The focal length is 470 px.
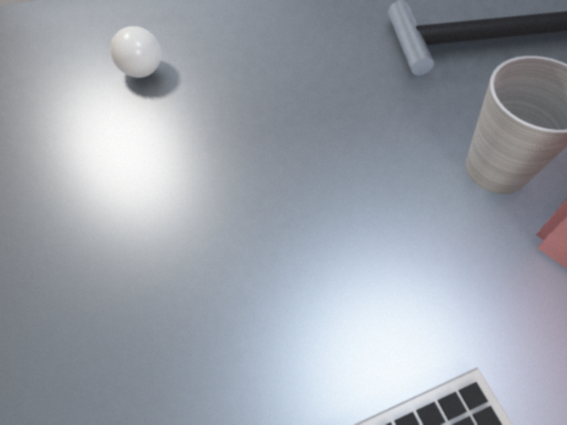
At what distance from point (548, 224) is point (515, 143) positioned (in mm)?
88

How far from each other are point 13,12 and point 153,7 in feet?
0.624

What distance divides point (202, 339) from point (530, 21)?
545 millimetres

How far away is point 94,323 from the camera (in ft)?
1.350

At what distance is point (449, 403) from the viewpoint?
1.173ft

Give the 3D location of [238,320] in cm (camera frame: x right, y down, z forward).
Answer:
(-4.0, 9.5, 41.1)

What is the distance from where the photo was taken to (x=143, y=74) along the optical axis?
55.2cm

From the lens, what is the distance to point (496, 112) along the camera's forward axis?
400mm

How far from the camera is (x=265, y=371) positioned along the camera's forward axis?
38.8cm

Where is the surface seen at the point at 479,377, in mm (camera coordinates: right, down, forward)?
(155, 131, 370)

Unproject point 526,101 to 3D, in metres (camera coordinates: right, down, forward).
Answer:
(0.238, -0.109, 0.458)

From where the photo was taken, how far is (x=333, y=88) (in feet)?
1.835

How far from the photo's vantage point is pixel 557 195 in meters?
0.476

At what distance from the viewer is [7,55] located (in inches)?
23.42

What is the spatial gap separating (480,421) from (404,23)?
0.455 meters

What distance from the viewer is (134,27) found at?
53.7cm

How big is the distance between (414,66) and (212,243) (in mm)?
320
